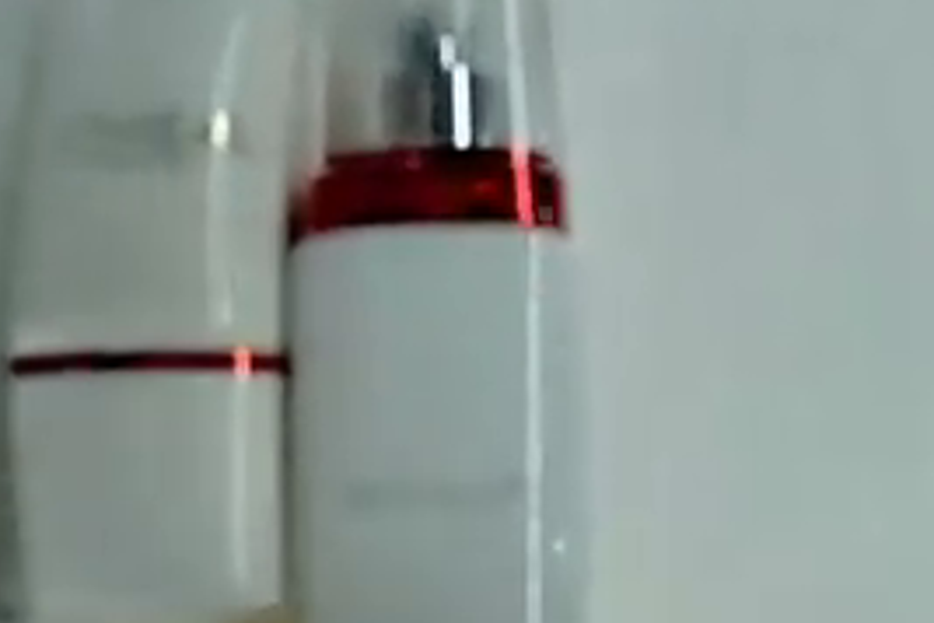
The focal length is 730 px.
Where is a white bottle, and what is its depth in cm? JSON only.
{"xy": [428, 274], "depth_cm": 9.3}
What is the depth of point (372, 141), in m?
0.10
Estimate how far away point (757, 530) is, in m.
0.15
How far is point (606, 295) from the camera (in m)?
0.14
